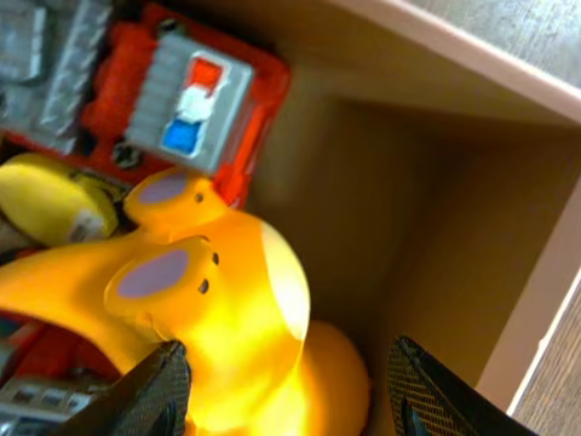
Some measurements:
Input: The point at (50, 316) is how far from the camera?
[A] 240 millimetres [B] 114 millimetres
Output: B
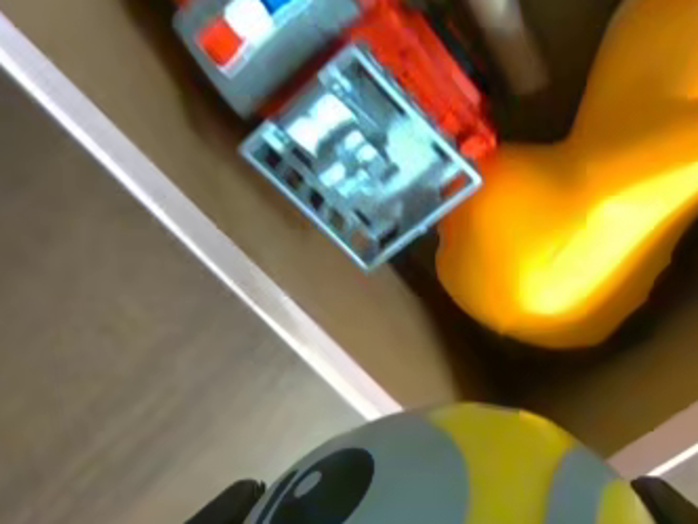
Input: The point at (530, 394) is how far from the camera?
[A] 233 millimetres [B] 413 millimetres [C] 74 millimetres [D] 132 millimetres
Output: A
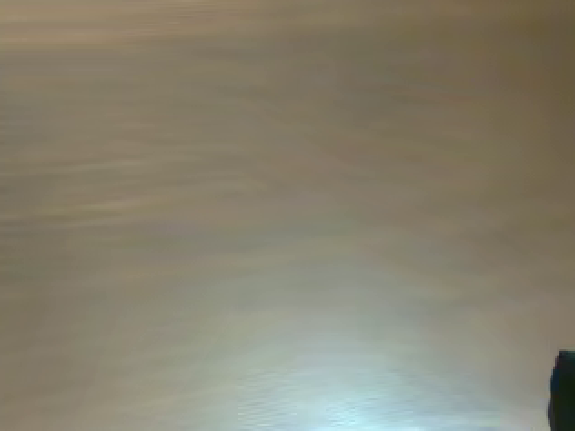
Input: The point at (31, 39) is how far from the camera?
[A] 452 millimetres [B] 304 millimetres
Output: B
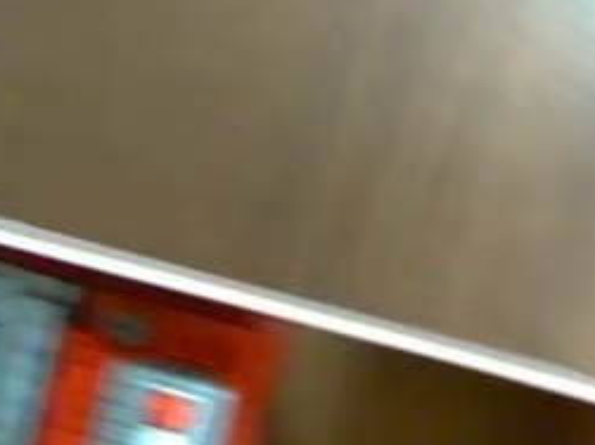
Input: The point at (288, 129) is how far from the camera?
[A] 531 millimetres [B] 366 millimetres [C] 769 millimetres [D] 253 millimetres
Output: D
